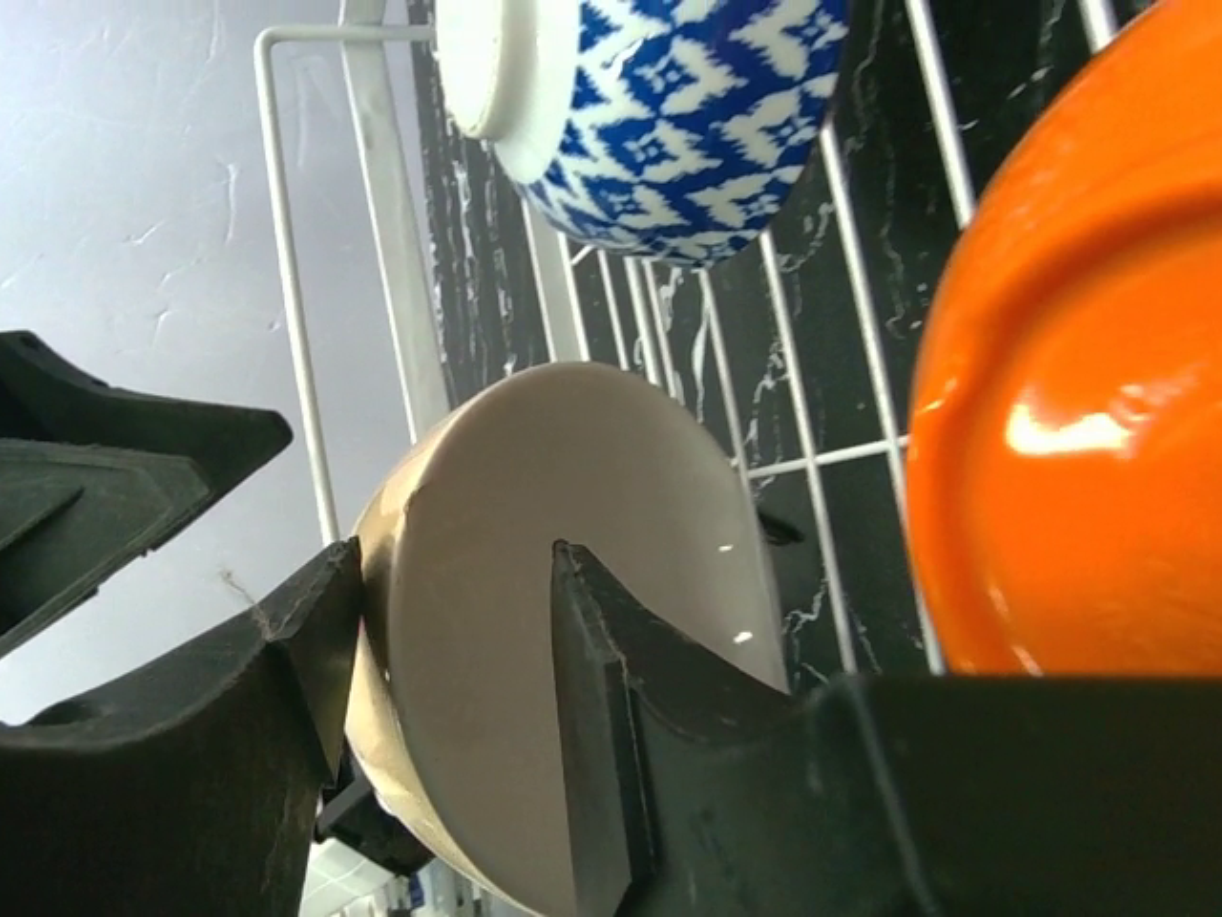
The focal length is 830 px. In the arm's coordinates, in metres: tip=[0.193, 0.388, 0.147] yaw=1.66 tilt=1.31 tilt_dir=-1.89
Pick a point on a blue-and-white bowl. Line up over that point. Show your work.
Blue-and-white bowl: at (644, 104)
Going straight down, the gripper lands at: (455, 564)
Offset right in the image ≈ -0.039 m, after correcting for the viewing angle (in raw pixels, the point is right of the landing spot)
Offset up in the image ≈ 0.073 m
Image right, in the arm's axes = (cos(yaw), sin(yaw)) = (cos(1.66), sin(1.66)) = (-0.089, 0.996)
Image up, in the arm's axes = (-sin(yaw), cos(yaw)) = (-0.996, -0.089)
Move = offset right × image right + offset up × image up = -0.039 × (-0.089, 0.996) + 0.073 × (-0.996, -0.089) = (-0.069, -0.045) m
Target = tip + move = (0.193, 0.388) + (-0.069, -0.045) = (0.124, 0.343) m
Distance to move = √((-0.069)² + (-0.045)²) = 0.082 m
Lined up to begin with (within 0.02 m)? 0.082 ≥ 0.02, so no
